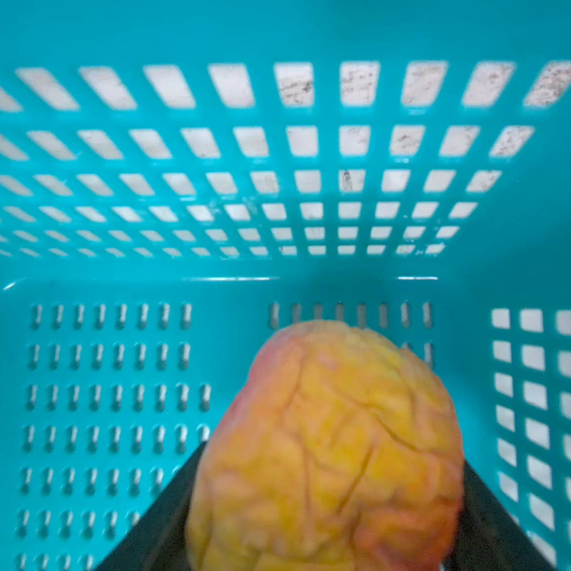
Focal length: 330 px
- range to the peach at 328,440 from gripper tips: 3.5 cm
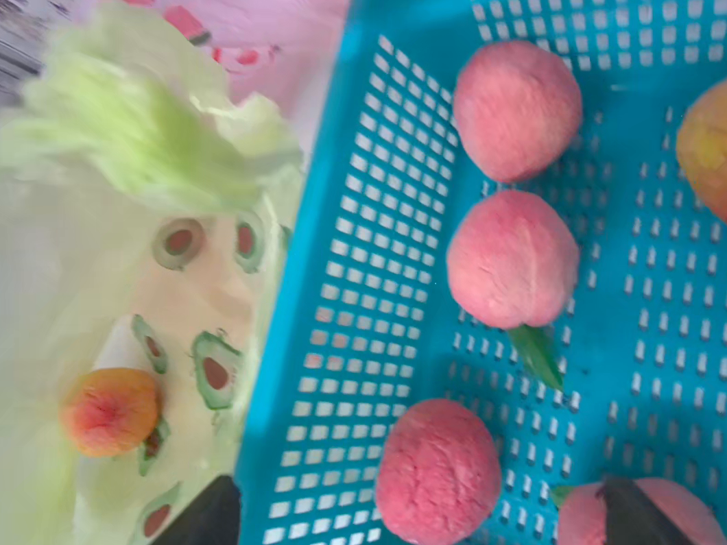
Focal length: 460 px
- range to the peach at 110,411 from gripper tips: 36.4 cm
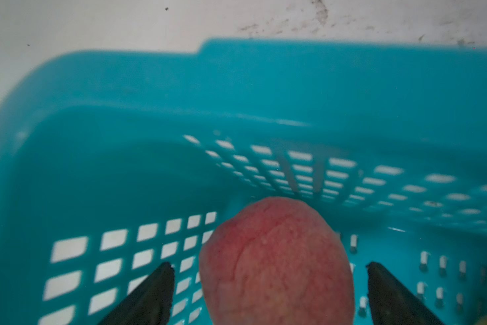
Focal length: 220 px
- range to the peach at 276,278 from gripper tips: 2.1 cm
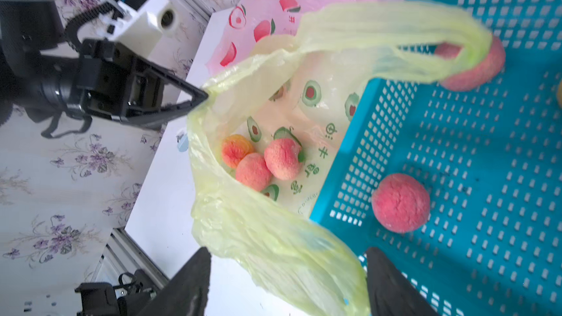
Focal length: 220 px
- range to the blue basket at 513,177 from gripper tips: 29.4 cm
